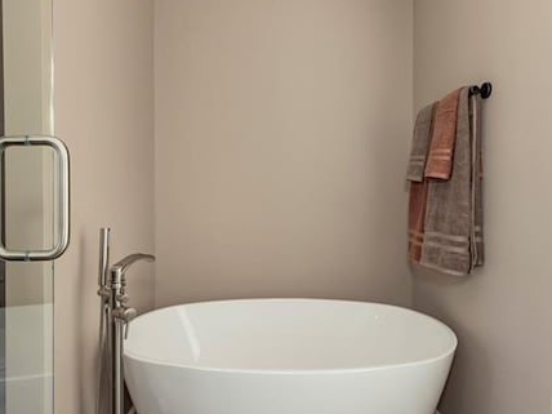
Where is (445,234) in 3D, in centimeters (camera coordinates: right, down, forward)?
(66, 11, 206)

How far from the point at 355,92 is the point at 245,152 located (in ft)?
2.29

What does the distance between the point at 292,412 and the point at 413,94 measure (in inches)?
76.0

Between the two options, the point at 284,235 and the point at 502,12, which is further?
the point at 284,235

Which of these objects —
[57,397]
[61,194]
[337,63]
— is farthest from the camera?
[337,63]

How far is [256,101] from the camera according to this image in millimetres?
2924

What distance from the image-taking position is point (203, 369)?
5.34 ft

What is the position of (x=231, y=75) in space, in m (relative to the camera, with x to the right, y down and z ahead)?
(-0.25, -0.73, 2.92)

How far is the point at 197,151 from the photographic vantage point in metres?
2.94

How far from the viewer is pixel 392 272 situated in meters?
2.94

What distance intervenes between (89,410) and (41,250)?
3.72 ft

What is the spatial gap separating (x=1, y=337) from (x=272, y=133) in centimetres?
206

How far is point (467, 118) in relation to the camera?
1.97 m

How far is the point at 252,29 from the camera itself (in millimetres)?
2909

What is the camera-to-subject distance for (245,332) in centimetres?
264

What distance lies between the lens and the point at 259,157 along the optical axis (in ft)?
9.63

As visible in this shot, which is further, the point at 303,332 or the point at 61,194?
the point at 303,332

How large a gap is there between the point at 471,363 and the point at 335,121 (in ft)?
4.72

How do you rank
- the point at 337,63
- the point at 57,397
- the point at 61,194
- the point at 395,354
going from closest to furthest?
the point at 61,194, the point at 57,397, the point at 395,354, the point at 337,63

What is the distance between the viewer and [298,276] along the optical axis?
295 centimetres

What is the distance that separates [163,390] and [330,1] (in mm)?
2213

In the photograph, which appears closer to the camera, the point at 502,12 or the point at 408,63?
the point at 502,12

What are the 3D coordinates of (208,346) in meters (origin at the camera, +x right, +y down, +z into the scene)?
(-0.33, 0.67, 2.56)
